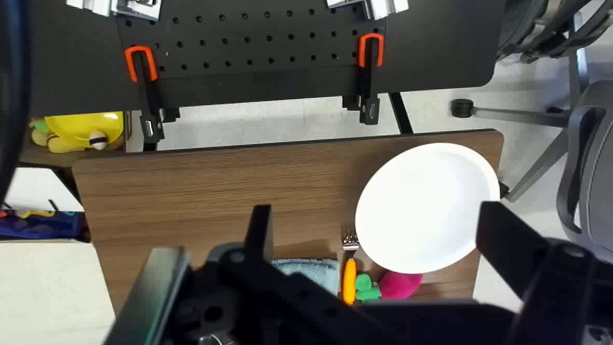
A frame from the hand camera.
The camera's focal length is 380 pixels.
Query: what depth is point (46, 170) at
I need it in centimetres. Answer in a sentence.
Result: In this image, the depth of point (46, 170) is roughly 99.2 cm.
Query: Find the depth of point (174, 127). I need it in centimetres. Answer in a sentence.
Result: Point (174, 127) sits 127.0 cm from the camera.
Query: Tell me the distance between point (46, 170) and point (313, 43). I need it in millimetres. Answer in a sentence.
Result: distance from point (46, 170) to point (313, 43) is roughly 881 mm
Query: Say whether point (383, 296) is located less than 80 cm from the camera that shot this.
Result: yes
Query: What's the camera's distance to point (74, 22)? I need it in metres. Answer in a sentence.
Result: Relative to the camera, point (74, 22) sits at a depth of 0.422 m.
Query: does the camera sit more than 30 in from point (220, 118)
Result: yes
